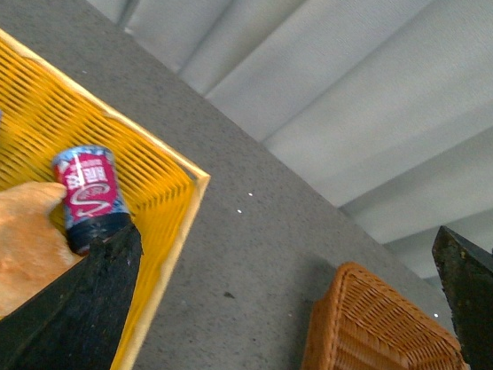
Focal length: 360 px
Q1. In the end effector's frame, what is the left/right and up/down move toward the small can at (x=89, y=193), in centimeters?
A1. The alignment correction needed for the small can at (x=89, y=193) in the gripper frame is 13.2 centimeters to the left and 7.9 centimeters down.

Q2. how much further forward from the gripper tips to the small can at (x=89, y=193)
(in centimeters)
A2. 14.3 centimeters more.

